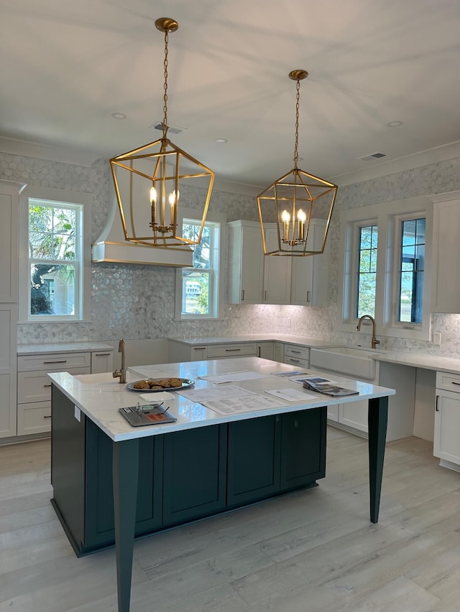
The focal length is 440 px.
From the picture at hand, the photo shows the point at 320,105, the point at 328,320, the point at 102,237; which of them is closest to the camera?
the point at 320,105

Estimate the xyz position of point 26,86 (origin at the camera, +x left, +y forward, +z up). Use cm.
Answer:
(146, 318, 158)

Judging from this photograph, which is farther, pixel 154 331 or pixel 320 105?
pixel 154 331

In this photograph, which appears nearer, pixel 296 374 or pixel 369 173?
pixel 296 374

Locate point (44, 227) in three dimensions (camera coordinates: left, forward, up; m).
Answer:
(1.98, 4.71, 0.84)

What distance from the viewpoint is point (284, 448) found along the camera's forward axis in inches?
120

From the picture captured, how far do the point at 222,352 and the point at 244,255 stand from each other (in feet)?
4.30

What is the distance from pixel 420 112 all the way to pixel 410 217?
4.67 feet

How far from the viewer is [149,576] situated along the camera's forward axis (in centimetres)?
224

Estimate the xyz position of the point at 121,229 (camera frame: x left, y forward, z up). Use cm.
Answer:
(113, 463, 80)

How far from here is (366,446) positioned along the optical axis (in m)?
4.21

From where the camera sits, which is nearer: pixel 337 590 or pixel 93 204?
pixel 337 590

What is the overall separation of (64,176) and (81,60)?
6.89ft

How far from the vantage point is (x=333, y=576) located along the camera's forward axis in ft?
7.44

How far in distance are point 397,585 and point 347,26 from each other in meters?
2.93

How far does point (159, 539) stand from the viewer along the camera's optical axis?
257 centimetres

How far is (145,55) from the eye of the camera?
2.74 metres

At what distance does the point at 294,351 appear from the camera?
5.27 m

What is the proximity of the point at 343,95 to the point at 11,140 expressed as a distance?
3190mm

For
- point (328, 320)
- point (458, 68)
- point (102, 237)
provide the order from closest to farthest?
point (458, 68)
point (102, 237)
point (328, 320)

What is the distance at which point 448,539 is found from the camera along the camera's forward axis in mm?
2654

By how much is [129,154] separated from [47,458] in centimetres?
293

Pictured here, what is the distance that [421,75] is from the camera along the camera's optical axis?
114 inches
